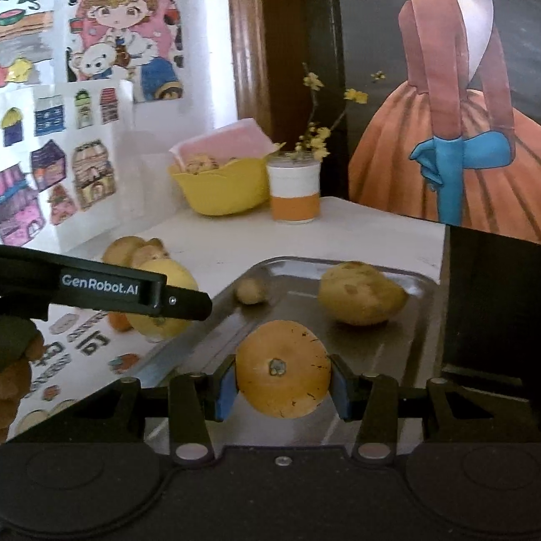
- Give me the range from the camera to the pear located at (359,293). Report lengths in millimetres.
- 231 millimetres
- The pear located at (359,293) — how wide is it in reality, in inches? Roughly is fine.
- 3 inches
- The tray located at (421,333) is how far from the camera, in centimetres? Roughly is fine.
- 23 centimetres
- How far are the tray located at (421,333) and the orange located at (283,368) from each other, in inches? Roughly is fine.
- 7 inches
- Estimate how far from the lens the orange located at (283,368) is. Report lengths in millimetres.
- 114 millimetres
